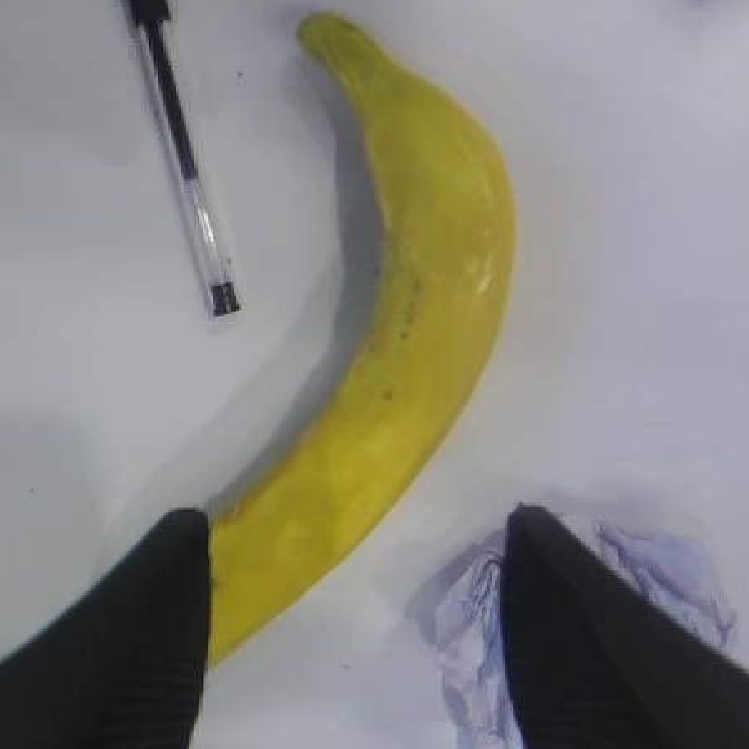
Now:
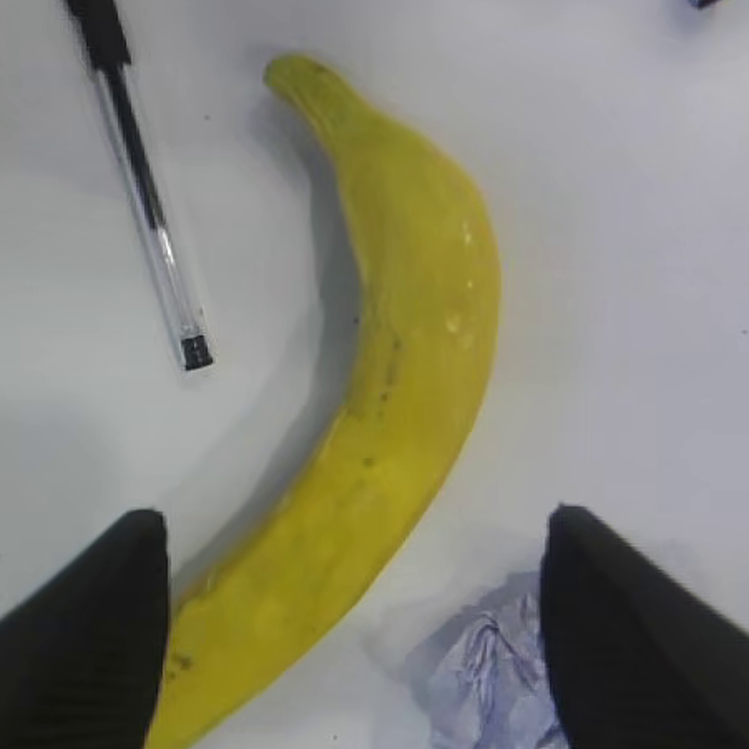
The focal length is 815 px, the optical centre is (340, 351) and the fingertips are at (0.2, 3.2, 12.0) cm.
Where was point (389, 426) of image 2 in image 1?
[408, 363]
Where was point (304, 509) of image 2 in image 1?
[326, 440]
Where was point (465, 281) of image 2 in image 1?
[482, 229]
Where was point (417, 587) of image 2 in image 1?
[427, 523]
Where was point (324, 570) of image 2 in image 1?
[344, 497]
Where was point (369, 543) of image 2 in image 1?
[387, 472]
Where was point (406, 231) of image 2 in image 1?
[428, 180]
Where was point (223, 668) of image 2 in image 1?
[249, 589]
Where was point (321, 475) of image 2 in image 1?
[343, 409]
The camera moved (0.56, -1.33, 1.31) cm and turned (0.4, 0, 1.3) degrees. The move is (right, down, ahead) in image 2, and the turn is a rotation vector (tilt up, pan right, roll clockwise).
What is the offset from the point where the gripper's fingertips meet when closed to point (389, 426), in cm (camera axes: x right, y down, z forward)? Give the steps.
In image 1: (408, 363)
Lens distortion: small
Without the rotation = (408, 363) rotated by (-0.4, 0, -1.3) degrees = (408, 367)
Parallax in y = 367 - 426 = -59 px
Pixels from centre = 367 - 351 = 16 px
Depth = (focal length · move down - pixels from centre · move ahead) / parallax = (815 · (-1.33) - 16 · 1.31) / (-59) = (-1083.95 - 20.96) / (-59) = -1104.91 / (-59) = 18.7 cm
Right of the camera = (x - centre x) · depth / focal length = (389 - 340) · 18.7 / 815 = 1.1 cm
Down from the camera = (y - centre y) · depth / focal length = (426 - 351) · 18.7 / 815 = 1.7 cm
From the fingertips = (right, down, depth) - fingertips = (1.1, 1.7, 18.7) - (0.2, 3.2, 12.0) = (0.9, -1.5, 6.7) cm
Between the fingers? no
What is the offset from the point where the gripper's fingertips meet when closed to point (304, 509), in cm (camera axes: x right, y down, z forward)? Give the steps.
In image 1: (326, 440)
Lens distortion: small
Without the rotation = (326, 440) rotated by (-0.4, 0, -1.3) degrees = (328, 446)
Parallax in y = 446 - 509 = -63 px
Pixels from centre = 446 - 351 = 95 px
Depth = (focal length · move down - pixels from centre · move ahead) / parallax = (815 · (-1.33) - 95 · 1.31) / (-63) = (-1083.95 - 124.45) / (-63) = -1208.4 / (-63) = 19.2 cm
Right of the camera = (x - centre x) · depth / focal length = (304 - 340) · 19.2 / 815 = -0.8 cm
Down from the camera = (y - centre y) · depth / focal length = (509 - 351) · 19.2 / 815 = 3.7 cm
From the fingertips = (right, down, depth) - fingertips = (-0.8, 3.7, 19.2) - (0.2, 3.2, 12.0) = (-1.0, 0.5, 7.2) cm
Between the fingers? no
